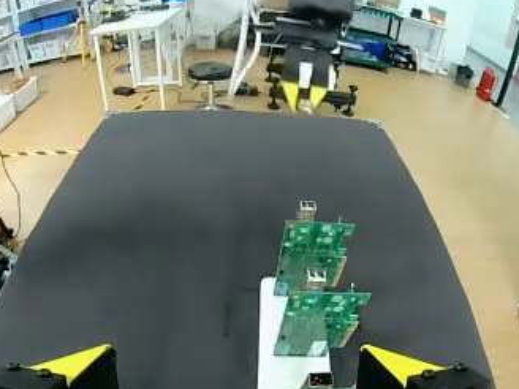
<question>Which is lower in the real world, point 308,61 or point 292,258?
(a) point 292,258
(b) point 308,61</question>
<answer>(a)</answer>
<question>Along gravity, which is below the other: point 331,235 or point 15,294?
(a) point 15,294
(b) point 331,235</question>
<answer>(a)</answer>
